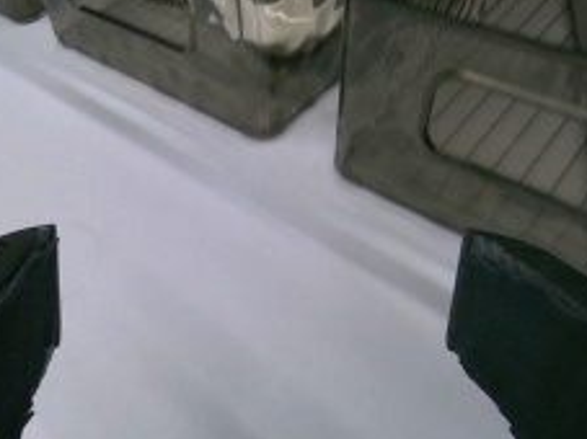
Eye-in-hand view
Can you estimate how far the surface at (71, 437) is from the surface at (257, 308)? 2.7 inches
distance from camera to the surface at (257, 308)? 7.2 inches
Camera distance of the surface at (277, 192)? 8.5 inches
